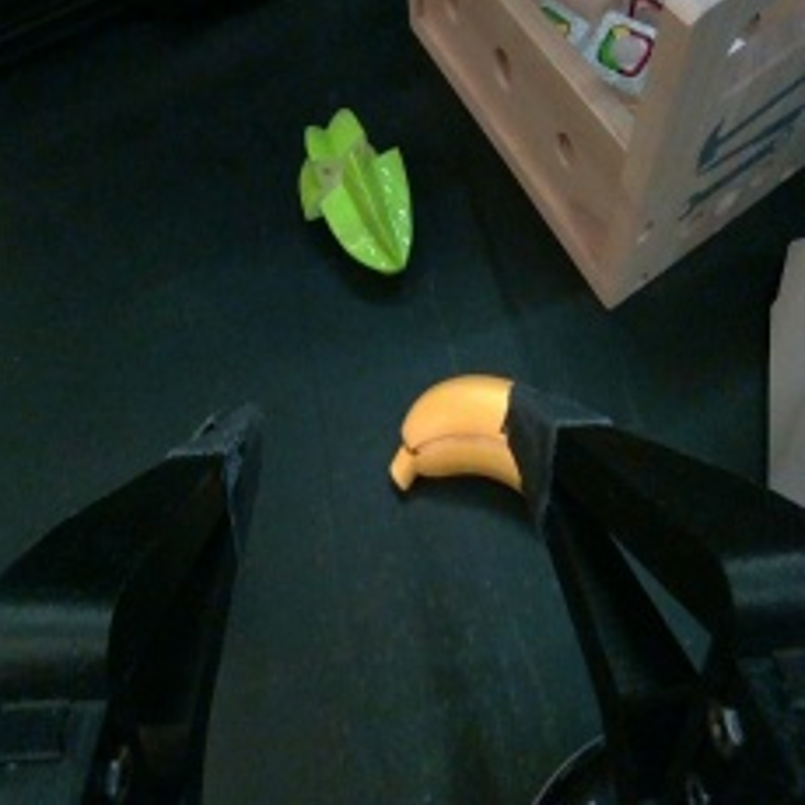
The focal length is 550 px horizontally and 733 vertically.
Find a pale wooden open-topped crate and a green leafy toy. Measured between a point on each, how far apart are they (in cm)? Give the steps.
Pale wooden open-topped crate: at (628, 187), depth: about 23.7 cm
Green leafy toy: at (362, 194), depth: about 31.0 cm
Offset across the image: about 11.6 cm
Depth offset = 31.0 - 23.7 = 7.3 cm
Straight-line distance = sqrt(offset across the image^2 + depth offset^2) = sqrt(11.6^2 + 7.3^2) = 13.7 cm
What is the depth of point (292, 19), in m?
0.44
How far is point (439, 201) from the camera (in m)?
0.34
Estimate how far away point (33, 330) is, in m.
0.36
